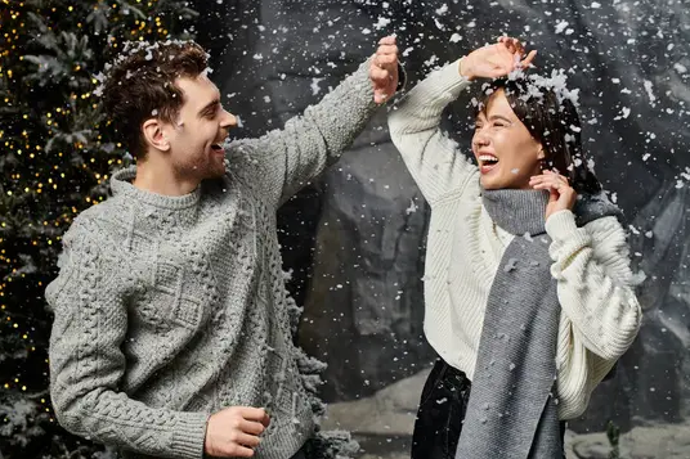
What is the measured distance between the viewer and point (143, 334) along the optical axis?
8.81 feet

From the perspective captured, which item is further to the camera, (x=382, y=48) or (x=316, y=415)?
(x=316, y=415)

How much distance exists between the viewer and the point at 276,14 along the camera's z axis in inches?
214

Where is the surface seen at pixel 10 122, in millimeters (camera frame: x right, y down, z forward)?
(-1172, -375, 4035)

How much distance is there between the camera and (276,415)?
281 centimetres

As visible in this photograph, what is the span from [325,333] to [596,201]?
9.83ft

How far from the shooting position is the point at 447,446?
3.07 meters

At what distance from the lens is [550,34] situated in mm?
5239

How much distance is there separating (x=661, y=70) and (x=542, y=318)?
2.79 metres

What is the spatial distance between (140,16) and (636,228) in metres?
2.56

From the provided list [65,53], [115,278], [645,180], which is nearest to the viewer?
[115,278]

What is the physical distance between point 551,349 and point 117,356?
101 centimetres

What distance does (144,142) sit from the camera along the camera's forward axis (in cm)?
273

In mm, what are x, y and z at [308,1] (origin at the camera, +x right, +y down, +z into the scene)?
(-173, -1075, 5420)

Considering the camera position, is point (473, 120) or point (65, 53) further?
point (473, 120)

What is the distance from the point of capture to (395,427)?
5631 mm

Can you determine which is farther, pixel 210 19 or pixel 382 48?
pixel 210 19

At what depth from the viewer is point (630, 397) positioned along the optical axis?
214 inches

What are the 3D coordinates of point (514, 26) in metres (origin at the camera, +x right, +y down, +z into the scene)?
(0.77, -0.93, 5.25)

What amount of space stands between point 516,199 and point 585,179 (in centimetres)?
18

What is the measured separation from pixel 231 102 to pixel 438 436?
2759 millimetres

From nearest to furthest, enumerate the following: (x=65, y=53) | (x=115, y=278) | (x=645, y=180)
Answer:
(x=115, y=278)
(x=65, y=53)
(x=645, y=180)

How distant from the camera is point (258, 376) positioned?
2.75 meters
